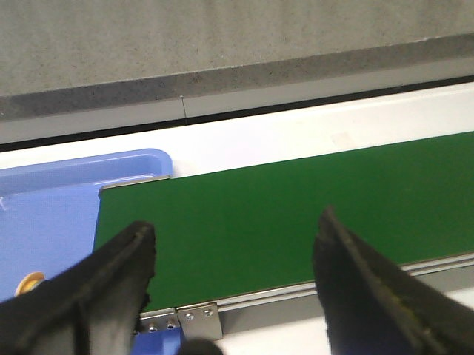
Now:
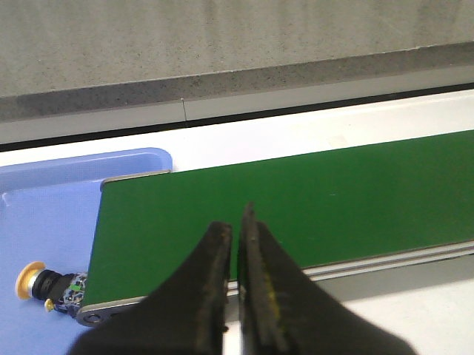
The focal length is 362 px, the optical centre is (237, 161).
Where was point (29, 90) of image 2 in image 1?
[23, 90]
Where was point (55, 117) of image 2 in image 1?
[51, 117]
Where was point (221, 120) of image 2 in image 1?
[222, 116]
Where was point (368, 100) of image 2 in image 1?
[373, 93]
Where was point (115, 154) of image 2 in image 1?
[113, 156]
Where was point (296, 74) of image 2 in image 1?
[299, 68]
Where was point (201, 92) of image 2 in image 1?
[201, 89]
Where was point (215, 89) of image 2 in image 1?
[215, 86]
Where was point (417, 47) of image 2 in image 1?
[425, 39]
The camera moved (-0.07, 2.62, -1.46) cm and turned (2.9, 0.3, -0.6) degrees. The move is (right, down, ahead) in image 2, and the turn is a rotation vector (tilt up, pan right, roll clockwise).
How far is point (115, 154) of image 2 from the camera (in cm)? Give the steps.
Same point in image 1: (113, 156)
Lens distortion: small
With the camera's turn undone = (113, 156) rotated by (-2.9, -0.3, 0.6) degrees = (111, 173)
Disparity in y = 173 - 154 = 19 px
Pixels from centre = 173 - 161 = 12 px
Depth = (focal length * move down - pixels from centre * move ahead) / disparity = (362 * 2.62 - 12 * (-1.46)) / 19 = (948.44 - (-17.52)) / 19 = 965.96 / 19 = 50.8 cm
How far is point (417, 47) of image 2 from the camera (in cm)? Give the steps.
Same point in image 1: (425, 39)
Lens distortion: small
With the camera's turn undone = (425, 39) rotated by (-2.9, -0.3, 0.6) degrees = (421, 61)
Disparity in y = 61 - 47 = 14 px
Pixels from centre = 61 - 161 = -100 px
Depth = (focal length * move down - pixels from centre * move ahead) / disparity = (362 * 2.62 - (-100) * (-1.46)) / 14 = (948.44 - 146) / 14 = 802.44 / 14 = 57.3 cm
